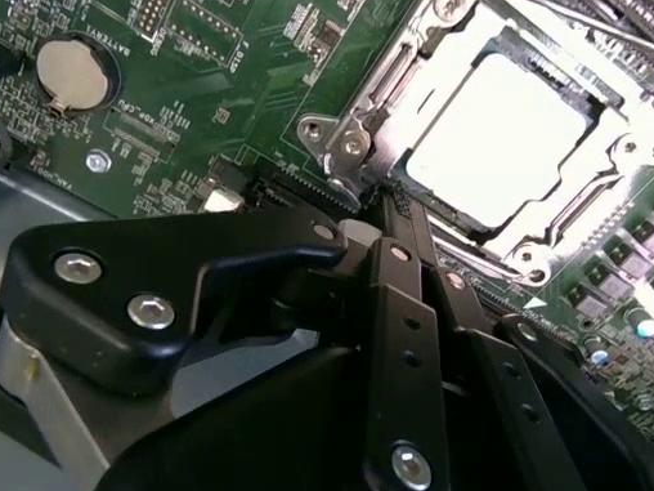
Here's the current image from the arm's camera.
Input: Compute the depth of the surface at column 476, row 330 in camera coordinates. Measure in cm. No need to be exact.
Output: The distance from the camera to the surface at column 476, row 330 is 10 centimetres.
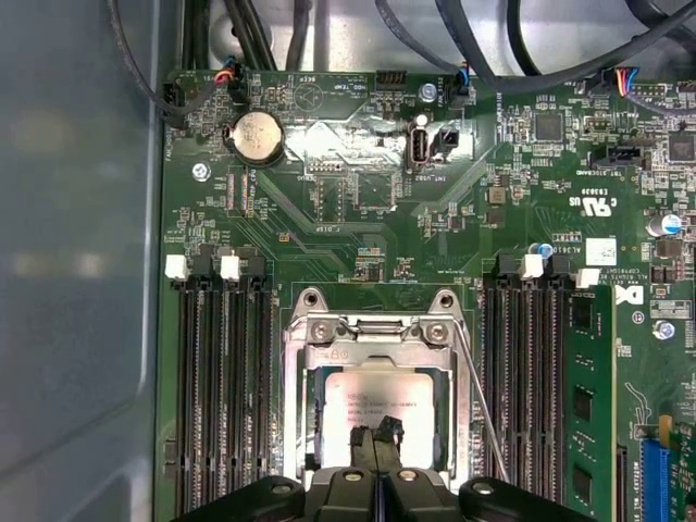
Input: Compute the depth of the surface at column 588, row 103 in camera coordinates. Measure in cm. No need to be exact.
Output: The distance from the camera to the surface at column 588, row 103 is 19 centimetres.
